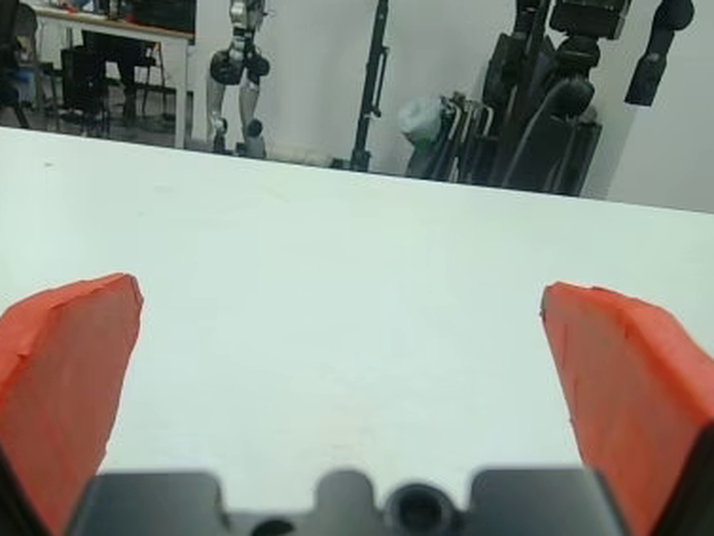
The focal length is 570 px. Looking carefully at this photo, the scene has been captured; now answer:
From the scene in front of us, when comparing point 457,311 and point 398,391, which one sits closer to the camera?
point 398,391

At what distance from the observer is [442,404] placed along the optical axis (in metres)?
0.23

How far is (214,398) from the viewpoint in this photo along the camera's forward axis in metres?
0.21

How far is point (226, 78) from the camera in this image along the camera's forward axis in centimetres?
268.6

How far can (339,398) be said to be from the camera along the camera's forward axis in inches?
8.86

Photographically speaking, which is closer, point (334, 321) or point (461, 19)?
point (334, 321)

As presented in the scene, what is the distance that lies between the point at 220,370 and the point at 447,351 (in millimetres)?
116

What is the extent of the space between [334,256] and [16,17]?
263.5 centimetres

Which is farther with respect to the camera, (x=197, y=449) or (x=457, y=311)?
(x=457, y=311)

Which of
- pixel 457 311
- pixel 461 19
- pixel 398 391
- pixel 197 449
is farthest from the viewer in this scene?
pixel 461 19

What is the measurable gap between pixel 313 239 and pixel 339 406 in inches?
8.69

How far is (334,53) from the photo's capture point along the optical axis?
323.4 centimetres

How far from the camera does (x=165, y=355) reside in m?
0.23

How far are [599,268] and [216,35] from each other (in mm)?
2825

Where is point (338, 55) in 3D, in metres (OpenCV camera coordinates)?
(-0.103, -1.122, 3.236)

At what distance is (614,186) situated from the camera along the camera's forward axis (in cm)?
286.4

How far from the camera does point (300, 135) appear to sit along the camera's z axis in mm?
3361

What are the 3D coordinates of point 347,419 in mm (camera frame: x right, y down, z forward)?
(-4, 58, 211)

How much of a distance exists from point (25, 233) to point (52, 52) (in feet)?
11.16

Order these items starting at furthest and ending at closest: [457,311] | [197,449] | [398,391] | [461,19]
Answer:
[461,19], [457,311], [398,391], [197,449]

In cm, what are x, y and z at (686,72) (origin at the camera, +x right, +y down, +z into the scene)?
(146.7, -85.7, 270.5)

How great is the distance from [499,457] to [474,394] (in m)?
0.04

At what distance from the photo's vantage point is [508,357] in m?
0.29
